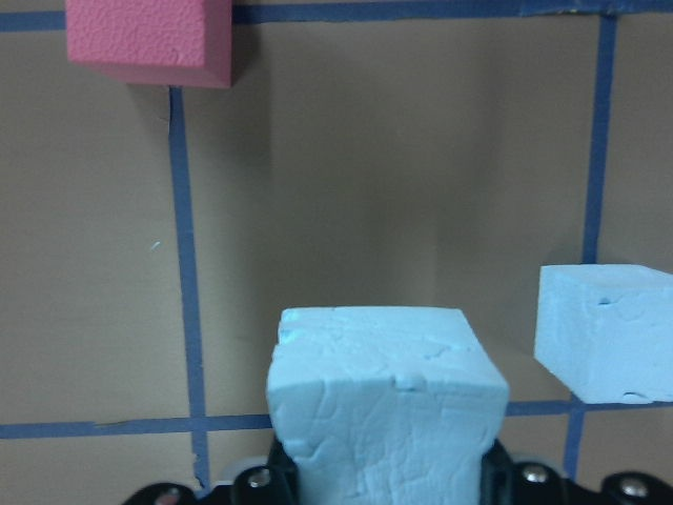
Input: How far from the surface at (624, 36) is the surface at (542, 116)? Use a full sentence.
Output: From the surface at (542, 116) to the surface at (624, 36) it is 6.3 cm.
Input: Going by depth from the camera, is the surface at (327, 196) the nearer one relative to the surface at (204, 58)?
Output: No
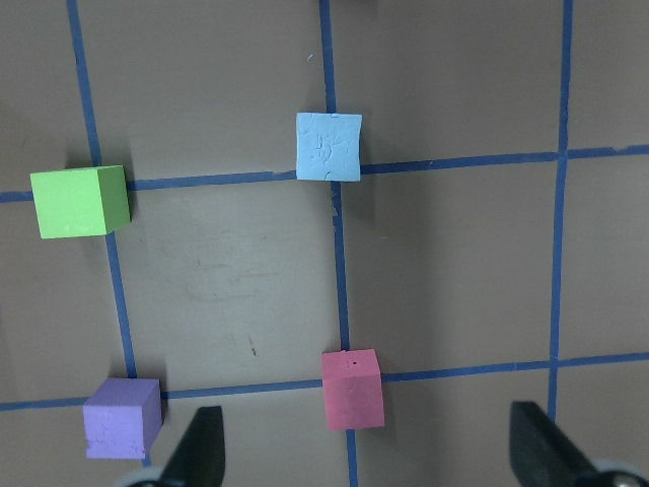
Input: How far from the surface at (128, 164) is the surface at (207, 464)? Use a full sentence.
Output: From the surface at (207, 464) to the surface at (128, 164) it is 40.0 cm.
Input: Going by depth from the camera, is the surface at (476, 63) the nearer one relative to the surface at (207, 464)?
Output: No
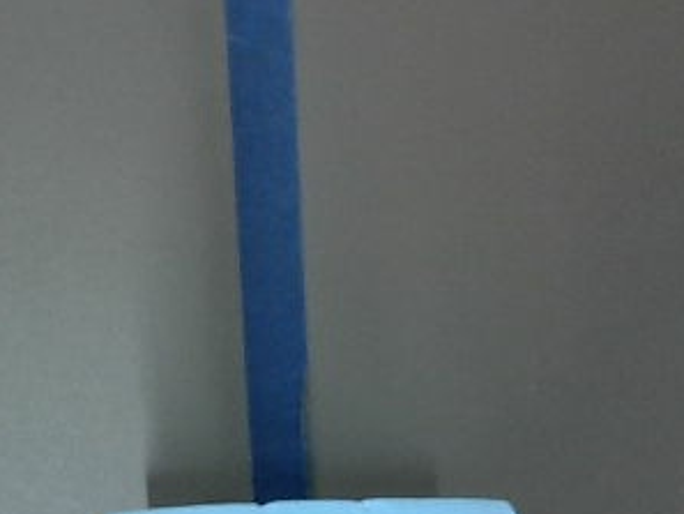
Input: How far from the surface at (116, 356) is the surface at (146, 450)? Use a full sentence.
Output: From the surface at (146, 450) to the surface at (116, 356) it is 1.6 cm.
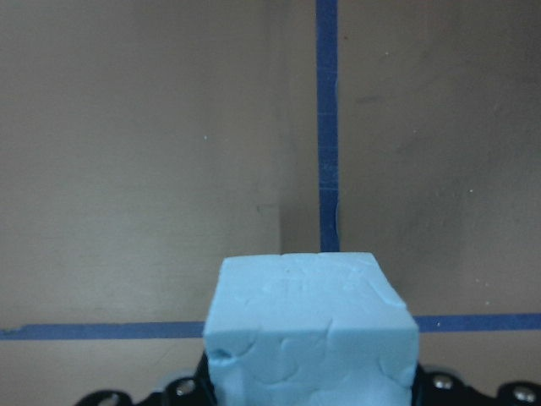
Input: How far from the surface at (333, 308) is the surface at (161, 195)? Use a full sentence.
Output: From the surface at (161, 195) to the surface at (333, 308) it is 12.0 cm.
